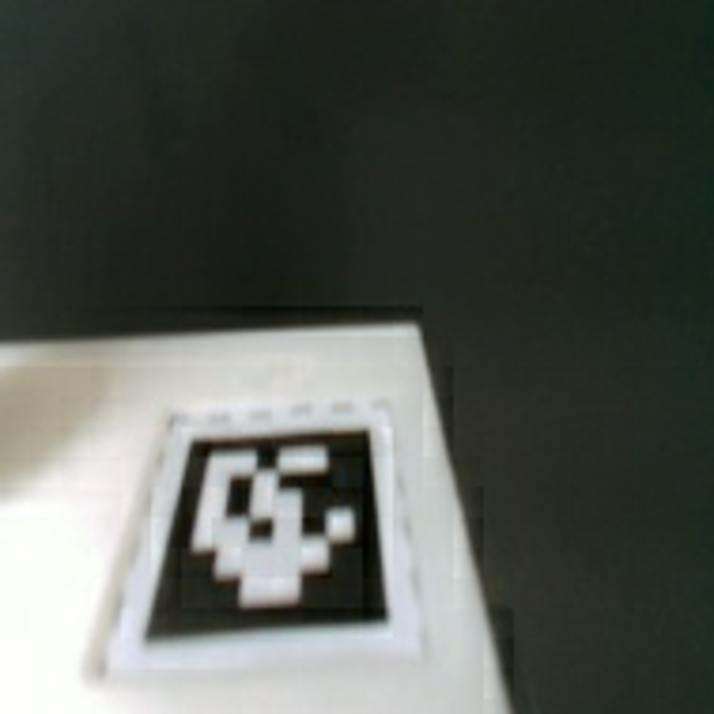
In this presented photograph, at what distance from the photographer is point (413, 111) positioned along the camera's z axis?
0.13 metres

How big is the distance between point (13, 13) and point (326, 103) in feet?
0.21

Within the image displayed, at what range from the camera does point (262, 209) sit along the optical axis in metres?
0.13

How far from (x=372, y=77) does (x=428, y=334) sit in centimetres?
3.6

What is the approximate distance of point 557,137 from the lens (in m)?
0.13

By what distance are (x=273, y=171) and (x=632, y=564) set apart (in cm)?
10.8

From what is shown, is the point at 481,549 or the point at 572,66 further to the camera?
the point at 481,549

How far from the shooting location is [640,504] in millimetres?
154

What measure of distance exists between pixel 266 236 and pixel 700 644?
13.1cm

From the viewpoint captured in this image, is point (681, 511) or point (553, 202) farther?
point (681, 511)

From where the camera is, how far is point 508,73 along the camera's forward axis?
0.420 feet

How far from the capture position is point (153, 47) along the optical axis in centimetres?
12.0

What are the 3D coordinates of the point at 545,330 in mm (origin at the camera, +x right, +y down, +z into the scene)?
(44, -4, 142)

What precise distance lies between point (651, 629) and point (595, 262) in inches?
2.46

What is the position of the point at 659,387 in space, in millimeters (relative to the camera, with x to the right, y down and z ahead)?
(73, 4, 148)

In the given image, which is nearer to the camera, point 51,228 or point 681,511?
point 51,228

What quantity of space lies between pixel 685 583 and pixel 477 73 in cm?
9.6

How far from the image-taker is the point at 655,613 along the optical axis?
16.2cm

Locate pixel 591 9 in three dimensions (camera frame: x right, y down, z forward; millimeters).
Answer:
(49, -41, 127)

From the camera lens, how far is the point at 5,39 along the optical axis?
0.382ft

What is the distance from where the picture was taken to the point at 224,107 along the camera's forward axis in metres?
0.12
